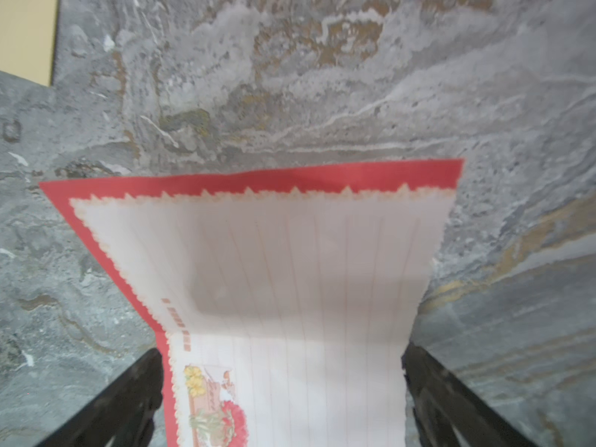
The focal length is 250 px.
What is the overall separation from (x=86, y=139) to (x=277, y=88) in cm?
10.2

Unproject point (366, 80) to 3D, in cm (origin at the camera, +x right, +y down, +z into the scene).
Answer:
(2.7, -5.3, 9.9)

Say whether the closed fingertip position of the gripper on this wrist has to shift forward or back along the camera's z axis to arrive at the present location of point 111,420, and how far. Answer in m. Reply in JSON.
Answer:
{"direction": "back", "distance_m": 0.030}

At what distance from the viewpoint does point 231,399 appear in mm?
132

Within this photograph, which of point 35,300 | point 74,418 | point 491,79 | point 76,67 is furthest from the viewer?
point 35,300

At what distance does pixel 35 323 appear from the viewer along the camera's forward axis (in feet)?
0.485

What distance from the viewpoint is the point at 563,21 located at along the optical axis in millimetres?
87

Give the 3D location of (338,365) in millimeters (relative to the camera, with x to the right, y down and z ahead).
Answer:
(19, 62, 119)

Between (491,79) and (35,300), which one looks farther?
(35,300)

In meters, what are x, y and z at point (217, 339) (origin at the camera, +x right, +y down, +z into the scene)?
(-0.042, 0.056, 0.129)

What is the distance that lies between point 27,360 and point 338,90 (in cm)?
23.9

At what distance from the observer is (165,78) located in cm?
11.1

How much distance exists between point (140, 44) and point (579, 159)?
18.2 cm

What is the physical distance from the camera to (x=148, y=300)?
5.19 inches

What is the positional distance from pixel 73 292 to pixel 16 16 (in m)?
0.136

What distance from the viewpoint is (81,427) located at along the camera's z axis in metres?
0.059

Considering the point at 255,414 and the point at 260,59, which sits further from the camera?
the point at 255,414

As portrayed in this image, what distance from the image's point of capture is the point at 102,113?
119mm

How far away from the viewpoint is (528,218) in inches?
3.85

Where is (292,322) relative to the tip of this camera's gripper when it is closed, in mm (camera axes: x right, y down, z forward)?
(0, -5, 24)

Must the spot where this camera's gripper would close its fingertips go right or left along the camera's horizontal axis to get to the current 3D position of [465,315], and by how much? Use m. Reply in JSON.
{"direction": "right", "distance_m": 0.073}

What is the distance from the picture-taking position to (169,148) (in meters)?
0.116

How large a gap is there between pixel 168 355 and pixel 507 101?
0.187 metres

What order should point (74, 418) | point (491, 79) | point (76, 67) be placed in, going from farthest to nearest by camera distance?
point (76, 67), point (491, 79), point (74, 418)

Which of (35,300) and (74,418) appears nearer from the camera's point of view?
(74,418)

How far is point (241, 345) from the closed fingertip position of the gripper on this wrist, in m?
0.041

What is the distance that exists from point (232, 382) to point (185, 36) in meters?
0.157
